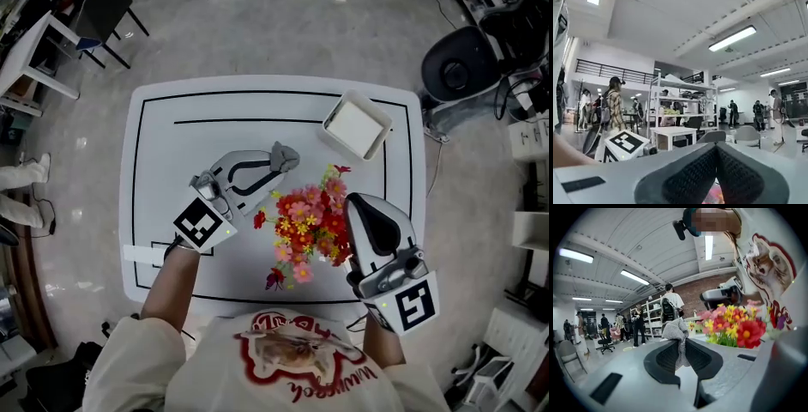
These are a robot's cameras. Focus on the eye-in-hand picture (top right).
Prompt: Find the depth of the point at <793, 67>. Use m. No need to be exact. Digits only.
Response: 3.69

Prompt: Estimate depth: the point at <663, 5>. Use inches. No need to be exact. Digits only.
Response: 79

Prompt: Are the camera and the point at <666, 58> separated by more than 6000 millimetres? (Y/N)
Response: N

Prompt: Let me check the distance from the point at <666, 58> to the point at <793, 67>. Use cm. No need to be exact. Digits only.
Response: 508

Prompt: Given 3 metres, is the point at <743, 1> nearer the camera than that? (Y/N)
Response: Y

